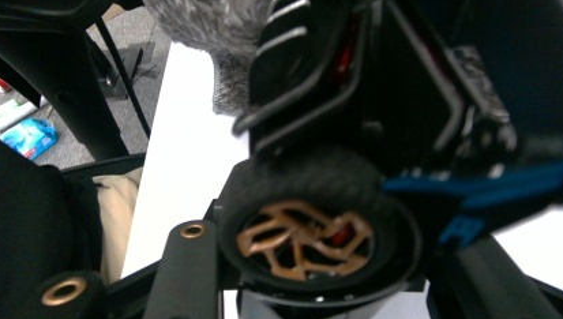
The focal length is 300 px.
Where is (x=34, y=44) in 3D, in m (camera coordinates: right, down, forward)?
(-0.253, -0.118, 0.303)

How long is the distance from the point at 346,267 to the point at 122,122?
4.062 feet

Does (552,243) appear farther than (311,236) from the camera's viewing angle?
Yes

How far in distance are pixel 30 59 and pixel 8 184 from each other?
16.1 cm

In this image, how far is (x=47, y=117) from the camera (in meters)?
1.157

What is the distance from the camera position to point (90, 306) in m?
0.052

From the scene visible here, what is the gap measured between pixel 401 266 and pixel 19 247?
0.872ft

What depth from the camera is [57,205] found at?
0.247m

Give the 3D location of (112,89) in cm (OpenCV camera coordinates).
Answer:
(-68.7, -28.6, 120.1)

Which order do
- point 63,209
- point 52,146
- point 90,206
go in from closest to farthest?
point 63,209
point 90,206
point 52,146

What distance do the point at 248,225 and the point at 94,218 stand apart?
27.9cm

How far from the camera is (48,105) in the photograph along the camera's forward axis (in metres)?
1.190

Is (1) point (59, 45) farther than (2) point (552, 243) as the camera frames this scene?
Yes

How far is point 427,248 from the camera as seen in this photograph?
0.062m

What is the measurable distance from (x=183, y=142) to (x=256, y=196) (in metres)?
0.160

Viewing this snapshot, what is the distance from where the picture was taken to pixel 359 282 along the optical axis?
6.8 centimetres

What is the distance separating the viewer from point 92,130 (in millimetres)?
426

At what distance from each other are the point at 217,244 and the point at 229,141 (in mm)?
141

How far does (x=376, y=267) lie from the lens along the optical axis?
0.066 metres

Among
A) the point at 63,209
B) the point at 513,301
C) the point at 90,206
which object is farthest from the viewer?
the point at 90,206

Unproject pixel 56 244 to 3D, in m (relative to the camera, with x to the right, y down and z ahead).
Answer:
(-0.172, 0.065, 0.226)

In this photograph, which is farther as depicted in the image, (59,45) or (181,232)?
(59,45)

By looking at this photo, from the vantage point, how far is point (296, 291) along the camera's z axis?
0.233 feet
